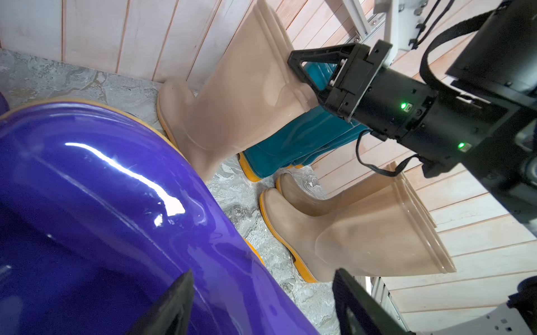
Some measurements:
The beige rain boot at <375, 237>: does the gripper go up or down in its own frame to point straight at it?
You'd move down.
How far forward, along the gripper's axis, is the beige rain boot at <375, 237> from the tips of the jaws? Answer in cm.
It's 18.6 centimetres.
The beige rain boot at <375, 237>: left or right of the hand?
Right, judging by the image.
